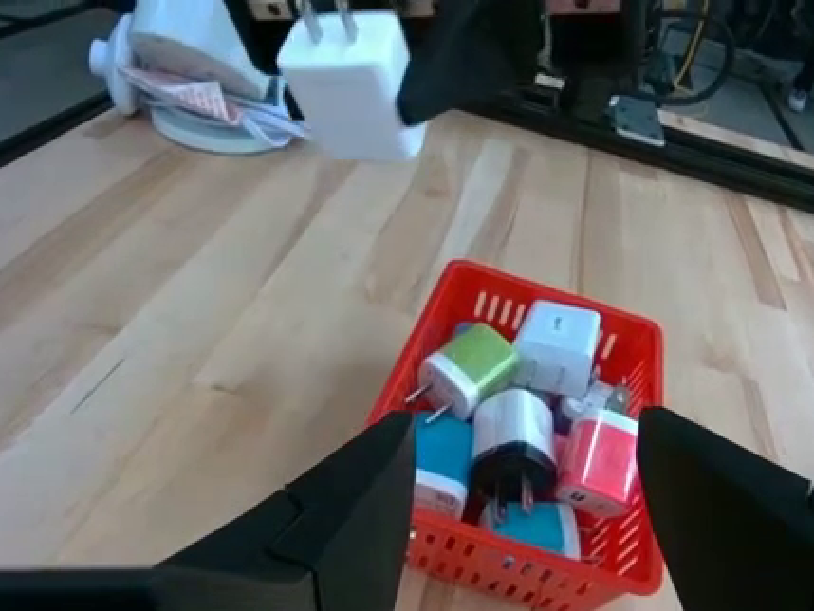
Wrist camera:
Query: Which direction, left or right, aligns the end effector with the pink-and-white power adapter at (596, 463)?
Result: Confirmed: right.
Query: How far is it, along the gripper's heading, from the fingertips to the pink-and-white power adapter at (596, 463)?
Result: 11.1 centimeters more.
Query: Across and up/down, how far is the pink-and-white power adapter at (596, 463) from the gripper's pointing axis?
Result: Move 3.3 centimeters right and 7.5 centimeters down.
